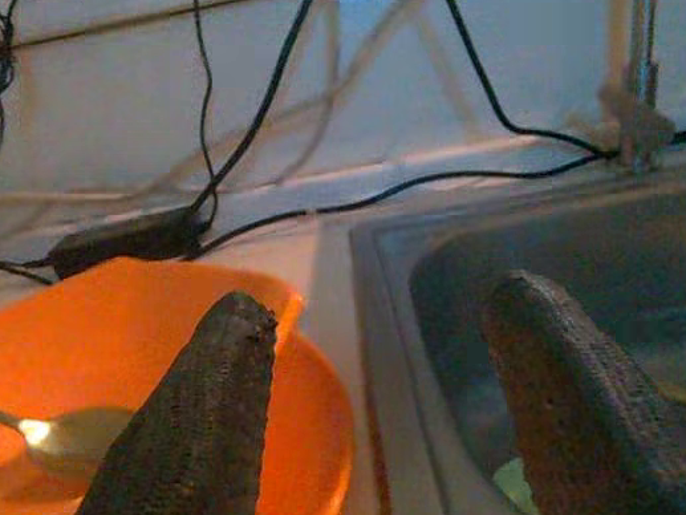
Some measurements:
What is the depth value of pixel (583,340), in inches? 3.0in.
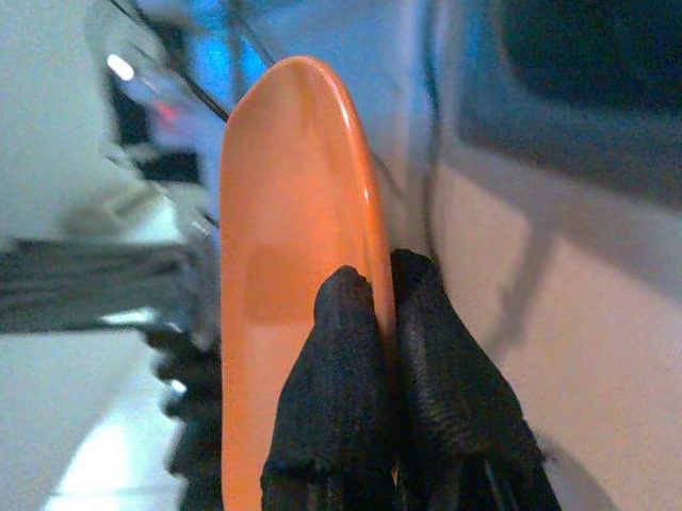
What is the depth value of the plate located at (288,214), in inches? 6.7in.
